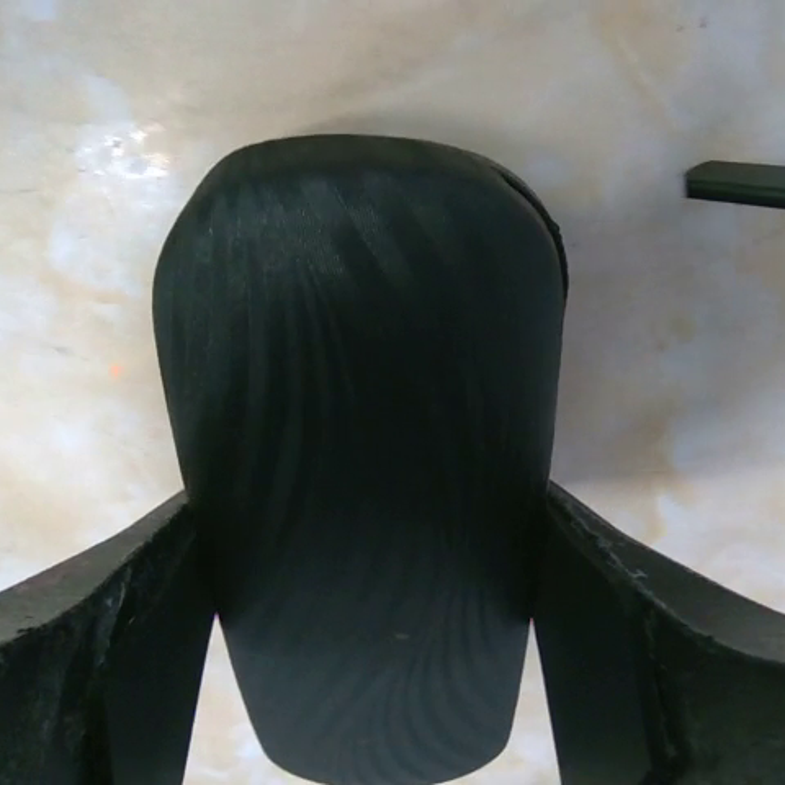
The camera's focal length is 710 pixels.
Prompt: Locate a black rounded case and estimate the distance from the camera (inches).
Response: (x=362, y=409), 4.3 in

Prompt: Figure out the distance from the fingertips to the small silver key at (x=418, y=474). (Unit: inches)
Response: No small silver key in view

